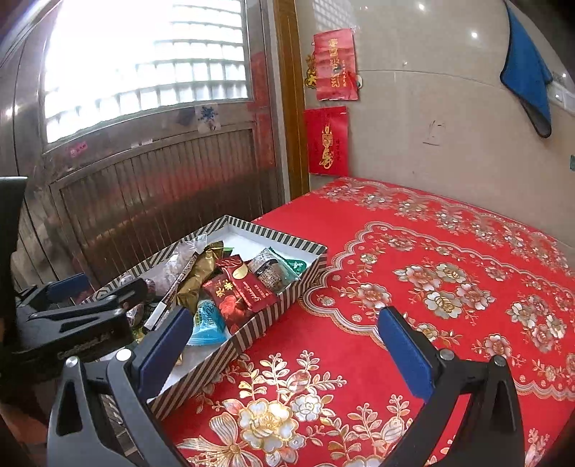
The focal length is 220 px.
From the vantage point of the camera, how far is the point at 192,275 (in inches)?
10.69

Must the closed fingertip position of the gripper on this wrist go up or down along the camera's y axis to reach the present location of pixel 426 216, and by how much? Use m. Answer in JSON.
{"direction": "up", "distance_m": 0.099}

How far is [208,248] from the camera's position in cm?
29.9

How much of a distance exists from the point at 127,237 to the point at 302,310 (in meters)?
0.47

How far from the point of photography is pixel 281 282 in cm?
24.9

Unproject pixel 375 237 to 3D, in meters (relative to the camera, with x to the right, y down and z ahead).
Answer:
(0.168, -0.009, 0.386)

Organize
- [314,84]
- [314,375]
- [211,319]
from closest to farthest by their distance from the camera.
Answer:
[314,375] → [211,319] → [314,84]

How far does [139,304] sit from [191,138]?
1.504ft

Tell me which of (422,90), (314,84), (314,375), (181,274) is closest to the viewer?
(314,375)

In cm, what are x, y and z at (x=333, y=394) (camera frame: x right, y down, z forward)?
(4.4, 13.9, 16.4)

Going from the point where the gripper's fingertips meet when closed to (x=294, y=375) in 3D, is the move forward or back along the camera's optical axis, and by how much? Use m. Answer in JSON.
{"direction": "forward", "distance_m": 0.057}

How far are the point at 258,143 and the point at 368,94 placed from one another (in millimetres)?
413

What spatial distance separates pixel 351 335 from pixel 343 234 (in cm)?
22.1

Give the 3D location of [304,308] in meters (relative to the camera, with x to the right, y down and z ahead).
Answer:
(0.024, 0.080, 0.263)

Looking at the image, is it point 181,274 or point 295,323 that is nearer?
point 295,323

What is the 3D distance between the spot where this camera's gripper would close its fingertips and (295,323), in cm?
12.8

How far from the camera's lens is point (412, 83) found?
0.46m

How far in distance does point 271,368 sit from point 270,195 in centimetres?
69.5

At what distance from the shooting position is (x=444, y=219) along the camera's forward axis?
1.406 feet

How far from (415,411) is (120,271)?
25.17 inches

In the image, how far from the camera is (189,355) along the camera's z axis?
207 millimetres

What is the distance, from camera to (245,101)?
593 mm

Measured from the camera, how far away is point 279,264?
26.0 centimetres

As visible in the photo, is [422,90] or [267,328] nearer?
[267,328]

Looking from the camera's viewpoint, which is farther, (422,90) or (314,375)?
(422,90)

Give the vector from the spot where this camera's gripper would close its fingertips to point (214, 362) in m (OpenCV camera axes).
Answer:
(-0.068, 0.076, 0.049)

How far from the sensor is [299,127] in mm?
752
